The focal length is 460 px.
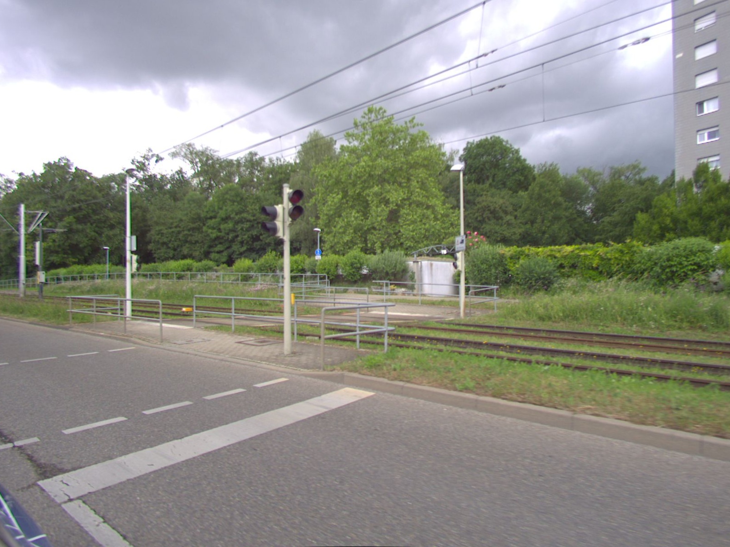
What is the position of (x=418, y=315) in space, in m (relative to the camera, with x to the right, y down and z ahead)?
(2.11, 1.59, 17.89)

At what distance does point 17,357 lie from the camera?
931 centimetres

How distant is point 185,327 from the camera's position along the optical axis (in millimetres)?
14311

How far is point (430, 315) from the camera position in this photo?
17.8 metres

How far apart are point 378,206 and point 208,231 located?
111 ft

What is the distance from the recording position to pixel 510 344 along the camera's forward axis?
10.9m

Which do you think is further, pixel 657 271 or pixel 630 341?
pixel 657 271

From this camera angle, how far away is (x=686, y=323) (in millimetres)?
12274

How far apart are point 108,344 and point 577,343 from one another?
37.2 ft

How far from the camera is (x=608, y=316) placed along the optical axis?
1348 centimetres

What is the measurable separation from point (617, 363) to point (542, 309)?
698 centimetres

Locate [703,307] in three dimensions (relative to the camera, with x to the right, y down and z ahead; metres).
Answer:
(8.71, 0.83, 11.82)

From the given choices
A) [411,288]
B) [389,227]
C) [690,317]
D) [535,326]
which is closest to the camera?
[690,317]

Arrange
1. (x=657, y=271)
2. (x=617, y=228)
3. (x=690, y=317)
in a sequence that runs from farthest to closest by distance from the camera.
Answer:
(x=617, y=228)
(x=657, y=271)
(x=690, y=317)

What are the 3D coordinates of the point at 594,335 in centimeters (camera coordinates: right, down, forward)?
(620, 163, 1240)

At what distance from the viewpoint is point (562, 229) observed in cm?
6617

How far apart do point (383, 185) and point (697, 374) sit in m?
48.1

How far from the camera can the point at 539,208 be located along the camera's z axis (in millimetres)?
67206

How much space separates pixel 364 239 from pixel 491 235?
16.8 m

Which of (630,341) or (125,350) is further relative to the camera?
(630,341)

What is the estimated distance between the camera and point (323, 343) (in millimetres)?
9912

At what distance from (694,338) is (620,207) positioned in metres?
72.8

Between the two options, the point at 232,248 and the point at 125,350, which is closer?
the point at 125,350
